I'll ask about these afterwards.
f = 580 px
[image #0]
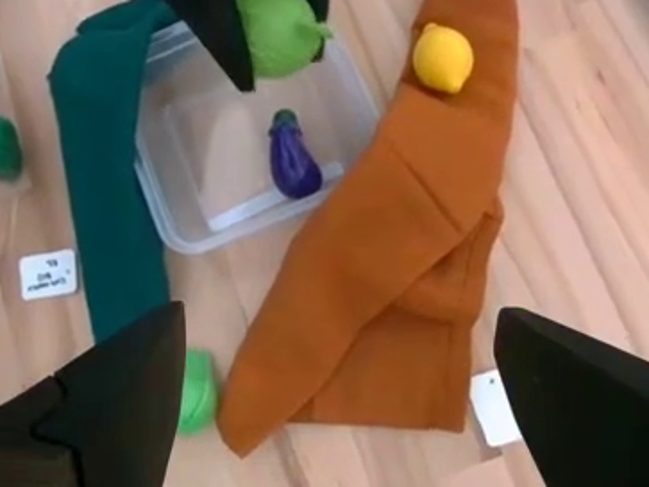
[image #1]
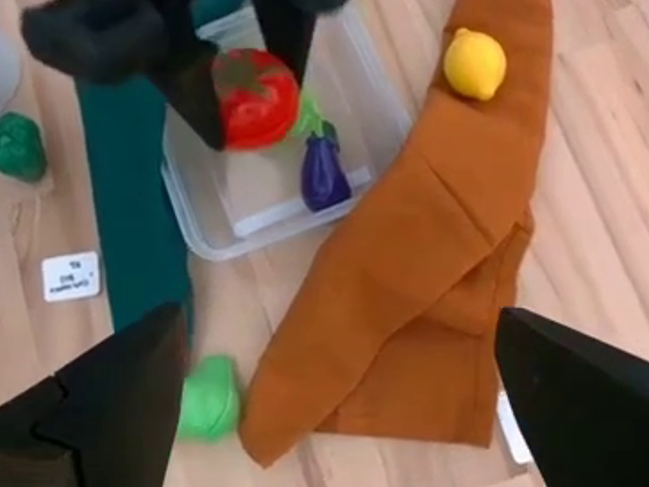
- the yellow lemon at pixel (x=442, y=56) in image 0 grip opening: 4.6 cm
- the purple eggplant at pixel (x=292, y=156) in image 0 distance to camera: 43.3 cm
